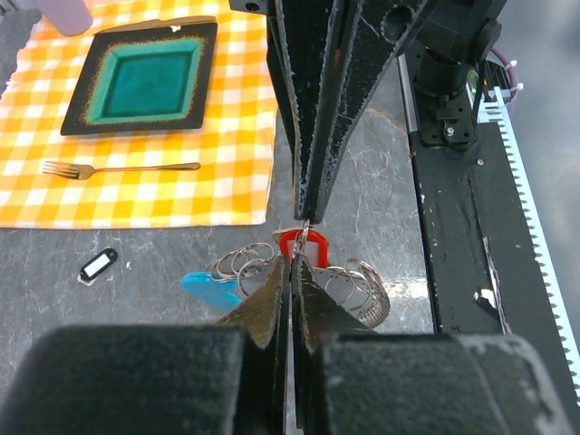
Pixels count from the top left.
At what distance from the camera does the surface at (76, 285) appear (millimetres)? 424
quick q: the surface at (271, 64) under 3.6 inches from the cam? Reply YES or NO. NO
